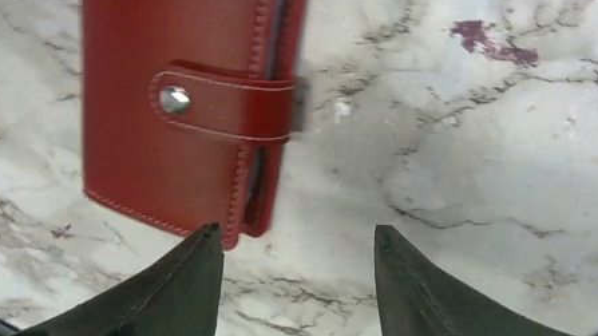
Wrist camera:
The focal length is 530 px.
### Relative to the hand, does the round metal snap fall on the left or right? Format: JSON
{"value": "left"}

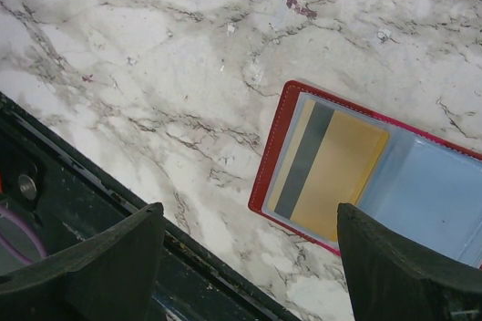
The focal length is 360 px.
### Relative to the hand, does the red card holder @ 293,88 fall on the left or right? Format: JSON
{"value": "right"}

